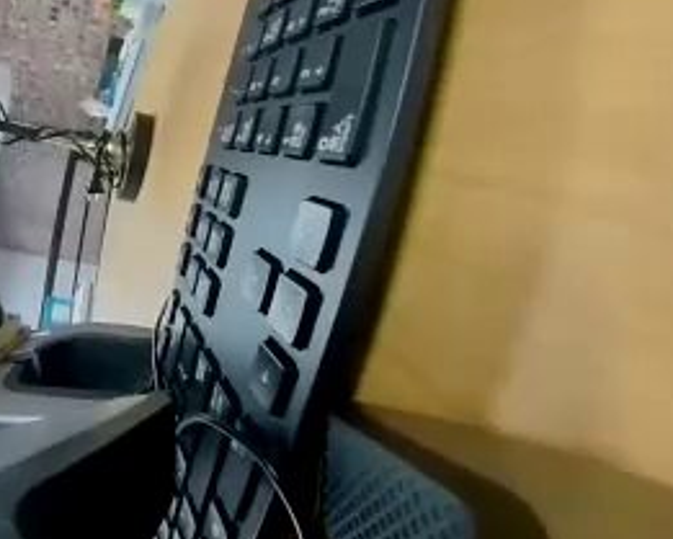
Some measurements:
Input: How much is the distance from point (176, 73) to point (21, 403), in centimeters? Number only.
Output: 38.1
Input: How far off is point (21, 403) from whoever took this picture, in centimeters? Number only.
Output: 14.9
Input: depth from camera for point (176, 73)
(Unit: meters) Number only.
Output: 0.386
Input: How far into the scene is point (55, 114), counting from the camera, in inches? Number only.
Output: 92.0
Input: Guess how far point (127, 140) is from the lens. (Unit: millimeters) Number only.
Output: 438
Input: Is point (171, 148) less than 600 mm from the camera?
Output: yes
